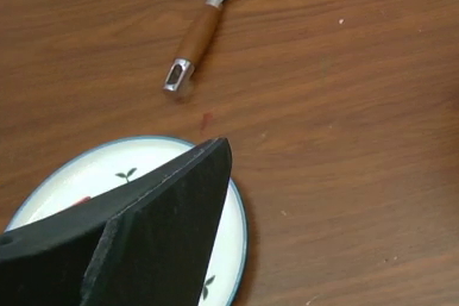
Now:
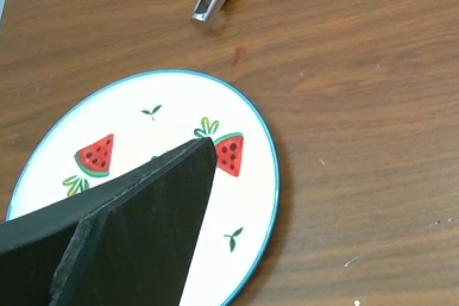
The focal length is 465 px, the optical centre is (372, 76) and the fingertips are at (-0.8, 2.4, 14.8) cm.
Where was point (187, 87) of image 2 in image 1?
[159, 151]
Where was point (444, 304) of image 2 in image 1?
out of view
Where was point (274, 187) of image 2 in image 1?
[242, 238]
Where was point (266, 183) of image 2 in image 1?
[235, 235]
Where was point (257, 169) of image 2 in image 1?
[226, 223]
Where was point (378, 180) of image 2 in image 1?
[333, 227]
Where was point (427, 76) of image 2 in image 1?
[373, 134]
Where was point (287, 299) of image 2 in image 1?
out of view
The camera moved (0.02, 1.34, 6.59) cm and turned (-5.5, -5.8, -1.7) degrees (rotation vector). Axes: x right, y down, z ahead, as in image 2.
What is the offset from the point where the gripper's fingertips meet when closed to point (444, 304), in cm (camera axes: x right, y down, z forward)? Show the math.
Match in image 1: out of view, so can't triangulate
Depth by eye: about 31.0 cm
Right of the camera = (x - centre x) * depth / focal length = (444 - 372) * 31.0 / 465 = 4.8 cm
Down from the camera = (y - centre y) * depth / focal length = (304 - 76) * 31.0 / 465 = 15.2 cm
From the fingertips = (right, down, depth) - fingertips = (4.8, 15.2, 31.0) - (-0.8, 2.4, 14.8) = (5.6, 12.8, 16.2) cm
Between the fingers? no
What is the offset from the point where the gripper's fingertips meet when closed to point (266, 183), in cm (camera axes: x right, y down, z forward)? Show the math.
Match in image 1: (235, 235)
Lens distortion: small
Corrected for the turn = (235, 235) rotated by (5.5, 5.8, 1.7) degrees = (284, 180)
Shift in x = 284 - 266 = 18 px
Pixels from centre = 284 - 372 = -88 px
Depth = (focal length * move right - pixels from centre * move ahead) / shift = (465 * 0.02 - (-88) * 6.59) / 18 = (9.3 - (-579.92)) / 18 = 589.22 / 18 = 32.7 cm
Right of the camera = (x - centre x) * depth / focal length = (266 - 372) * 32.7 / 465 = -7.5 cm
Down from the camera = (y - centre y) * depth / focal length = (183 - 76) * 32.7 / 465 = 7.5 cm
From the fingertips = (right, down, depth) - fingertips = (-7.5, 7.5, 32.7) - (-0.8, 2.4, 14.8) = (-6.7, 5.1, 17.9) cm
Between the fingers? no
